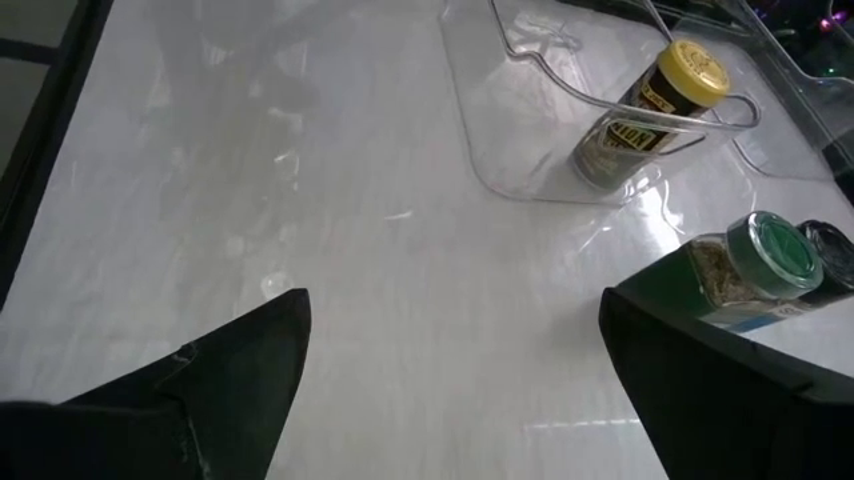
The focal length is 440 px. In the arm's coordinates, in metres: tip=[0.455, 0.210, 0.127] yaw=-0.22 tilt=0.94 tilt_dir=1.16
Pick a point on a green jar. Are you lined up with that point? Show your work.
Green jar: at (730, 278)
Going straight down, the gripper lands at: (374, 412)
Offset right in the picture: about 0.166 m
Offset up in the picture: about 0.058 m
Picture right, in the arm's axes = (cos(yaw), sin(yaw)) = (cos(-0.22), sin(-0.22)) = (0.976, -0.218)
Picture up, in the arm's axes = (-sin(yaw), cos(yaw)) = (0.218, 0.976)
Move = offset right * picture right + offset up * picture up = 0.166 * (0.976, -0.218) + 0.058 * (0.218, 0.976) = (0.175, 0.020) m
New position = tip + move = (0.455, 0.210) + (0.175, 0.020) = (0.630, 0.230) m
Distance to move = sqrt(0.175^2 + 0.020^2) = 0.176 m
Lined up (within 0.02 m)? 0.176 >= 0.02, so no
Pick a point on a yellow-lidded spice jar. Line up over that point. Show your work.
Yellow-lidded spice jar: at (683, 86)
Going straight down, the gripper lands at: (374, 412)
Offset right in the picture: about 0.164 m
Offset up in the picture: about 0.181 m
Picture right, in the arm's axes = (cos(yaw), sin(yaw)) = (cos(-0.22), sin(-0.22)) = (0.976, -0.218)
Picture up, in the arm's axes = (-sin(yaw), cos(yaw)) = (0.218, 0.976)
Move = offset right * picture right + offset up * picture up = 0.164 * (0.976, -0.218) + 0.181 * (0.218, 0.976) = (0.200, 0.141) m
New position = tip + move = (0.455, 0.210) + (0.200, 0.141) = (0.655, 0.351) m
Distance to move = sqrt(0.200^2 + 0.141^2) = 0.245 m
Lined up before moving (within 0.02 m)? 0.245 >= 0.02, so no
